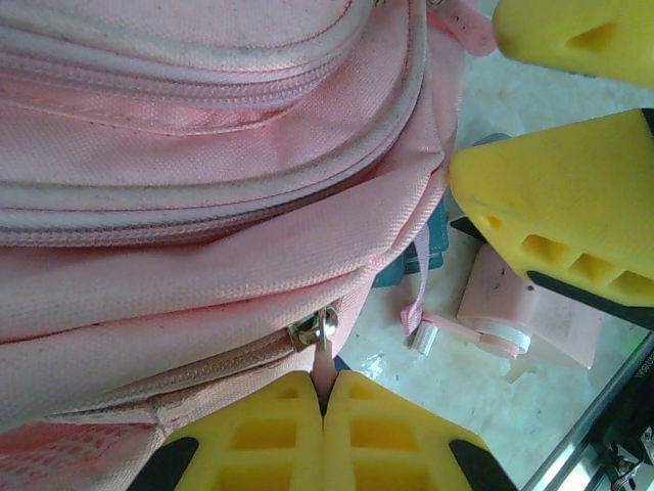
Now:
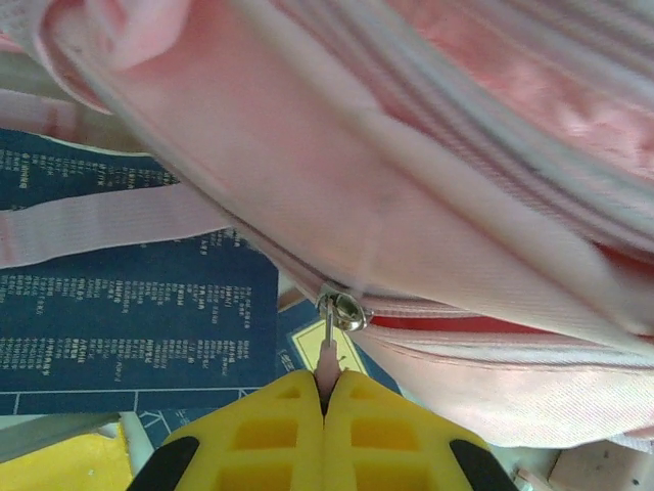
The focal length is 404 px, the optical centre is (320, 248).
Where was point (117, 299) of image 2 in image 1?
out of view
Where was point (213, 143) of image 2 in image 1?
out of view
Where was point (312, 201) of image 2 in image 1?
out of view
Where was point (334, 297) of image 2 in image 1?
moved
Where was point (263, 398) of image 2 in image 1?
on the gripper
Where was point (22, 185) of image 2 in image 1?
out of view
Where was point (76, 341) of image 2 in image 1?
out of view
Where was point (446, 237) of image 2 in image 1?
out of view
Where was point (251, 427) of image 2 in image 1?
on the gripper
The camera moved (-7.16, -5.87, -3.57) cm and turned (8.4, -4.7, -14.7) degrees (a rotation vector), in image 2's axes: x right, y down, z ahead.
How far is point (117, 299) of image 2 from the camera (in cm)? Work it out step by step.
Match in image 1: out of view, so can't triangulate
Depth by eye ~ 19.9 cm
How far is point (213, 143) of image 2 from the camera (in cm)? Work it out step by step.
Match in image 1: out of view, so can't triangulate
Depth by eye ~ 9.8 cm
